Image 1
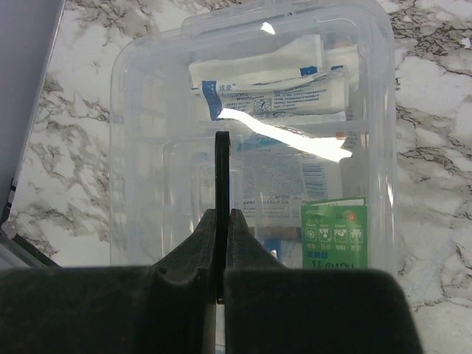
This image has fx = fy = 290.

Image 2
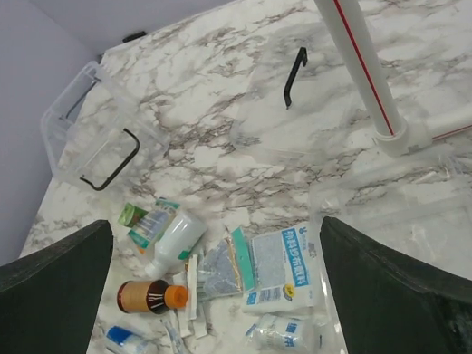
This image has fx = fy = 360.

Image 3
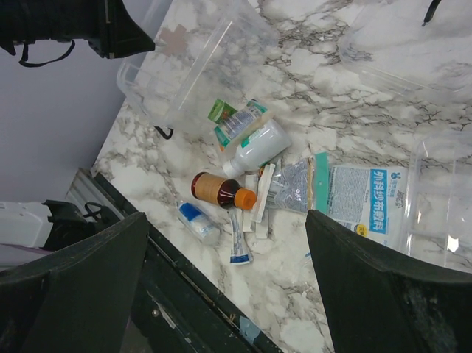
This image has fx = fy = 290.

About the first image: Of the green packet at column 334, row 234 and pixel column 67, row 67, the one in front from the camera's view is the green packet at column 334, row 234.
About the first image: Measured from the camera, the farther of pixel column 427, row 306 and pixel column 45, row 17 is pixel column 45, row 17.
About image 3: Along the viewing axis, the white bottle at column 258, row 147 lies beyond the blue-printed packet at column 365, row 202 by 77 mm.
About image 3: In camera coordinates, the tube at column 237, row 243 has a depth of 411 mm.
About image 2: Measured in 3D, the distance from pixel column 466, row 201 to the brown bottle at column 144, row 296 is 388 mm.
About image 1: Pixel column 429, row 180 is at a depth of 239 mm.
